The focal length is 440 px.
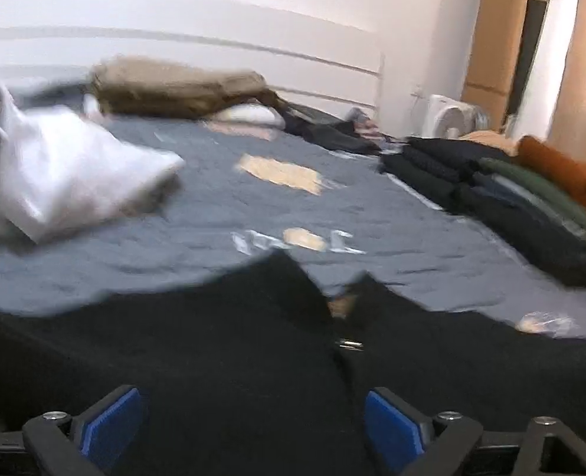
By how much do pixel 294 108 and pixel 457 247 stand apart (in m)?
1.22

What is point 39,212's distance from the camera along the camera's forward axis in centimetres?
42.7

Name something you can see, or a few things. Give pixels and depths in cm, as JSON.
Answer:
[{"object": "crumpled white garment", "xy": [17, 174], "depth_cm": 40.7}, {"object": "grey bedspread", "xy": [389, 227], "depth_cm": 76.0}]

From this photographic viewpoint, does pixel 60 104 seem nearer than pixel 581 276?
No

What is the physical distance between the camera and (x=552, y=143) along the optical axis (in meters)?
1.66

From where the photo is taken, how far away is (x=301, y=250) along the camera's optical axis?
0.59 metres

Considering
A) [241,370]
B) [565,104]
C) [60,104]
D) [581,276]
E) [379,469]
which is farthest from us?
[565,104]

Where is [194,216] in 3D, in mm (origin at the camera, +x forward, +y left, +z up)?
(629, 141, 33)

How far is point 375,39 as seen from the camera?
6.121 feet

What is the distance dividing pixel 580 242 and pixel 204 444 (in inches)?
28.34

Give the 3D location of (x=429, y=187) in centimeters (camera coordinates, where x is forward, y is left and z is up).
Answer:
(101.4, -32.3, 12.4)

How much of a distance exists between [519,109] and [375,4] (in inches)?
32.11

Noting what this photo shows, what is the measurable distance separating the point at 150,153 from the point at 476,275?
0.53 meters

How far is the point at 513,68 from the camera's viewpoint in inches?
70.89

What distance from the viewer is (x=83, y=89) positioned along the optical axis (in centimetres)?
136.3

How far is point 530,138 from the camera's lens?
80.2cm

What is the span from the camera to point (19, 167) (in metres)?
0.42
